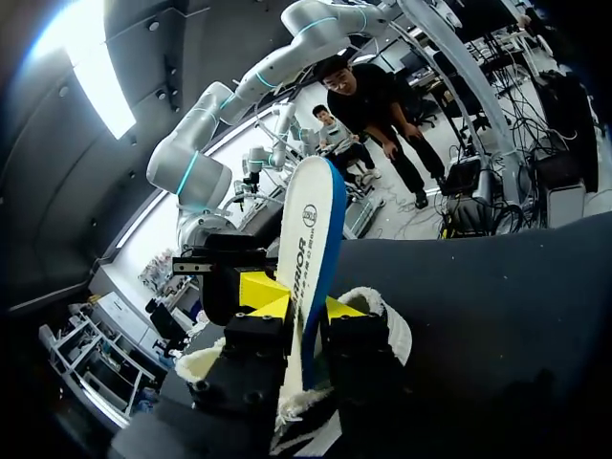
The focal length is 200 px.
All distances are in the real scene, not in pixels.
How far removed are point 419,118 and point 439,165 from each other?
7.274ft

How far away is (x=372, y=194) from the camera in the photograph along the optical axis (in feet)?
7.617

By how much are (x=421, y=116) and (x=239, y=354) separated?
384.4 centimetres

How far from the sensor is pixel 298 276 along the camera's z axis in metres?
0.112

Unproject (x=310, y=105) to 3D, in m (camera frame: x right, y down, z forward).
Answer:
(0.060, -3.003, 4.465)

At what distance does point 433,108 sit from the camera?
2775 mm

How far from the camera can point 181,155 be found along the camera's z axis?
0.956 ft

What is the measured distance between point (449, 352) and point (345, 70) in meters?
1.125

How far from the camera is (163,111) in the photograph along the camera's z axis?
247.3 cm

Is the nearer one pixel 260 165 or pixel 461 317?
pixel 461 317

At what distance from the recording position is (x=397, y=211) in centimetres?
169.1

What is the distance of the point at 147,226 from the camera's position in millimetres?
3570

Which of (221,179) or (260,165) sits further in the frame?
(260,165)

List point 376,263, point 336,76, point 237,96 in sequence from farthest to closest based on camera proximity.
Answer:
point 336,76 → point 237,96 → point 376,263

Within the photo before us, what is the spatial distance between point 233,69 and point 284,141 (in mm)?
3479

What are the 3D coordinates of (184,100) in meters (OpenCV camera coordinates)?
(-2.015, -2.019, 2.368)

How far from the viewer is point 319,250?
3.87 inches

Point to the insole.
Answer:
(311,220)
